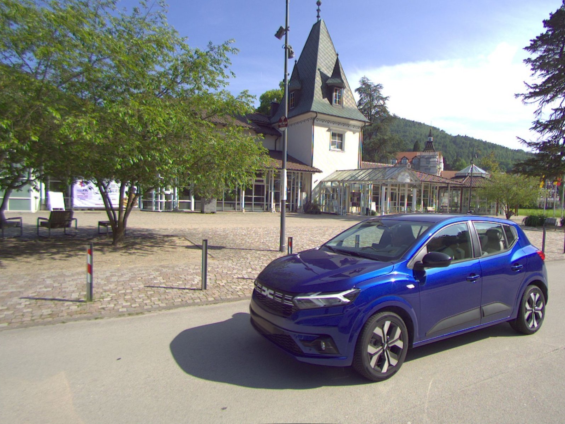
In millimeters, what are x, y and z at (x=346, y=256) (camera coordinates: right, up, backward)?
(744, -496, -3996)

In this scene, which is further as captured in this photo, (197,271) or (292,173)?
(292,173)

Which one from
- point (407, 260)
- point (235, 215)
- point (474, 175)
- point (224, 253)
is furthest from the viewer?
point (474, 175)

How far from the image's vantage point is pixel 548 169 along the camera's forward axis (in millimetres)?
22971

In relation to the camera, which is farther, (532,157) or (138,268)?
(532,157)

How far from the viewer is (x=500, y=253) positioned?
4.11 m

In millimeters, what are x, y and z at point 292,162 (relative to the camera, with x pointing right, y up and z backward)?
(845, 3876, -28162)

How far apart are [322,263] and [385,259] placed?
69cm

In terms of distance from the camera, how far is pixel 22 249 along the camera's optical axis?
8.56 meters

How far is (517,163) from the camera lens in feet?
84.1

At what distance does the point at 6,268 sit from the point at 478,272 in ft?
26.8

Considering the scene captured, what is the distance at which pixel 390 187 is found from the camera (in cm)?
3477

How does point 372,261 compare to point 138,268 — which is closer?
point 372,261

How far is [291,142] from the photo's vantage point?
31.3 metres

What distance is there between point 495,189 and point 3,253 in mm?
36923

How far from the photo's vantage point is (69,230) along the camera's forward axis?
11.8 m

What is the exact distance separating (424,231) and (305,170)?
2445cm

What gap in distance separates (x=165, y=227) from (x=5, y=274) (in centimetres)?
713

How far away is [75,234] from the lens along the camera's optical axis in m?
11.1

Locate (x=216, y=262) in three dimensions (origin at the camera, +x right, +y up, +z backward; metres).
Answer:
(-1.54, -1.14, -8.26)

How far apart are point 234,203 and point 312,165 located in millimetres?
7150

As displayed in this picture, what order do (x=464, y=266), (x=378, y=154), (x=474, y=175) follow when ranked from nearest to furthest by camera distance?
1. (x=464, y=266)
2. (x=474, y=175)
3. (x=378, y=154)

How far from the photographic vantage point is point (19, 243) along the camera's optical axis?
9.35m
